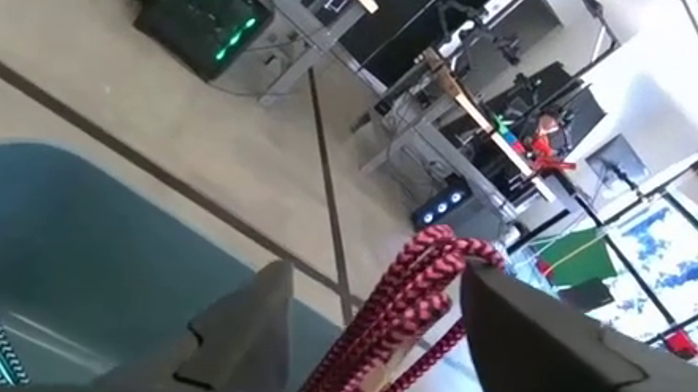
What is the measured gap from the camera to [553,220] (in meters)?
4.834

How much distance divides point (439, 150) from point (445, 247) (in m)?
3.624

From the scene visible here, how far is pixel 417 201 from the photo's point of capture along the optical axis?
414.4 centimetres

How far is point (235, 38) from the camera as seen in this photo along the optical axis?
262.1 cm

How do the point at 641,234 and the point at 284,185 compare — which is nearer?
the point at 284,185

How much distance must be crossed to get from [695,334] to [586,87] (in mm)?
2259

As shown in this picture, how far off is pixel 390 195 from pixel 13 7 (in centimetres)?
262.5

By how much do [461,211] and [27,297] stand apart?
3619 millimetres

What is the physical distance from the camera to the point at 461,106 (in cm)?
345.7

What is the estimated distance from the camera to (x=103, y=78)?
1.996 m

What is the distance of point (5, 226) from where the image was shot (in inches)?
7.11

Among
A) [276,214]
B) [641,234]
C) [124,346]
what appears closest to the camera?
[124,346]

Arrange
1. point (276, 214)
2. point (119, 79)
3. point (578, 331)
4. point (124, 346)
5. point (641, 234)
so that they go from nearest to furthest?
point (578, 331) → point (124, 346) → point (119, 79) → point (276, 214) → point (641, 234)

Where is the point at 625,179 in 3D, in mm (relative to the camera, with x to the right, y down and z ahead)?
(2233, -134, 4182)

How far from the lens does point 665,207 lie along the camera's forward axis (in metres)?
4.781

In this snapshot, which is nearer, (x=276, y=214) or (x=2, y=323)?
(x=2, y=323)

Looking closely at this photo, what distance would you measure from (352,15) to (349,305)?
161.5 centimetres

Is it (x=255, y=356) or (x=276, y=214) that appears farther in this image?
(x=276, y=214)

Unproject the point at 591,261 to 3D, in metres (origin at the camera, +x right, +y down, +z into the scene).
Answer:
(2.305, 0.627, 4.932)

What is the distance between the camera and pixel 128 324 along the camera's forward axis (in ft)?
0.730

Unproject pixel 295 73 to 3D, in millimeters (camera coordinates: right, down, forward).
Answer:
(-327, -741, 3100)

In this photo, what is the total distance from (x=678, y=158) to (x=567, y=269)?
1.378m

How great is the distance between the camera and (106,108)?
6.206 feet
